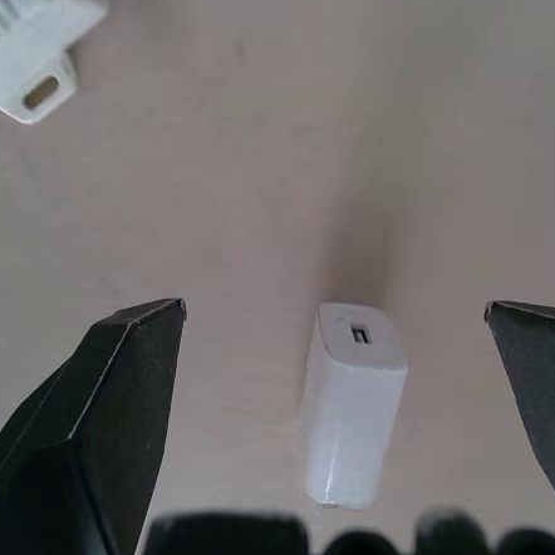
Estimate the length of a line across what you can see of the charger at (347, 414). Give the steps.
True size: about 6.1 cm
Edge pixels: (328, 506), (370, 306)
Apparent size = sqrt((370 - 328)^2 + (506 - 306)^2) = 204 px
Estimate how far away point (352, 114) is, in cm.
14.7
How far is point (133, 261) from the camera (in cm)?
15.4
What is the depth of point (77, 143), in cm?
14.0
